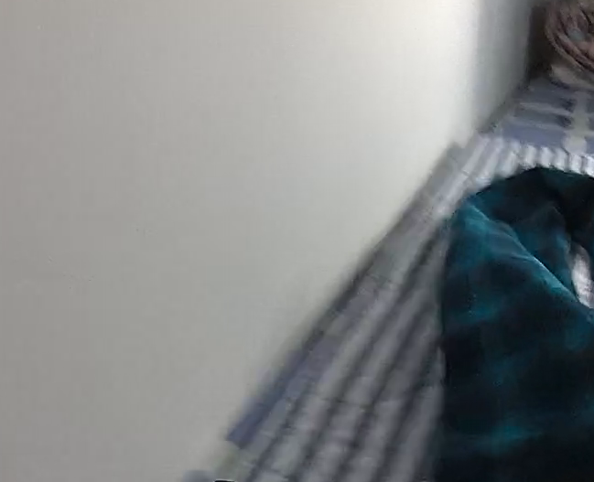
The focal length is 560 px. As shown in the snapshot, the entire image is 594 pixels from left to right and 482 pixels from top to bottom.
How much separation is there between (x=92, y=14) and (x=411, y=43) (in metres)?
0.394

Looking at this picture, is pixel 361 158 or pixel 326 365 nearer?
pixel 326 365

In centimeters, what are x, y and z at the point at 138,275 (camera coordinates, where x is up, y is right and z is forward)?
(-1.5, -7.9, 27.3)

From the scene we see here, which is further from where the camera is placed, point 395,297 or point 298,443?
point 395,297

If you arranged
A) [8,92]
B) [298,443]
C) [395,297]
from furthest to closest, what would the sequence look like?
1. [395,297]
2. [298,443]
3. [8,92]

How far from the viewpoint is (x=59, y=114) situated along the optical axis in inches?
8.44

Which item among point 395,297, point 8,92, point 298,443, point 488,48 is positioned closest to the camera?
point 8,92

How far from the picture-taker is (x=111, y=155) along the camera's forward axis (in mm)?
244

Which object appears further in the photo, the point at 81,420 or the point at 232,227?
the point at 232,227

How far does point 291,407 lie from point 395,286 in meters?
0.159

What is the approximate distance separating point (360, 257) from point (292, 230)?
14.1cm

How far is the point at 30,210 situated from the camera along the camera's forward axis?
0.210 meters

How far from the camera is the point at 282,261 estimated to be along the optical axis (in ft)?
1.314

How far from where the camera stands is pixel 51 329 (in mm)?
227

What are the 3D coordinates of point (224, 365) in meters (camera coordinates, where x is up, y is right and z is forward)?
(-0.077, -0.047, 0.351)

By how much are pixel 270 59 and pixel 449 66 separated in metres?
0.418

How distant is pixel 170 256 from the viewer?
11.51 inches

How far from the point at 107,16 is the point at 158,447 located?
223mm

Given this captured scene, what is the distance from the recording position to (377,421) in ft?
1.122

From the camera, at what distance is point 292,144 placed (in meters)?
0.384

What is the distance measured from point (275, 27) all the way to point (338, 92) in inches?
4.18

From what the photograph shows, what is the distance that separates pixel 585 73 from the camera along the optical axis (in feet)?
4.138

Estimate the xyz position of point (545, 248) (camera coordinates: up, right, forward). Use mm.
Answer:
(-2, 216, 461)
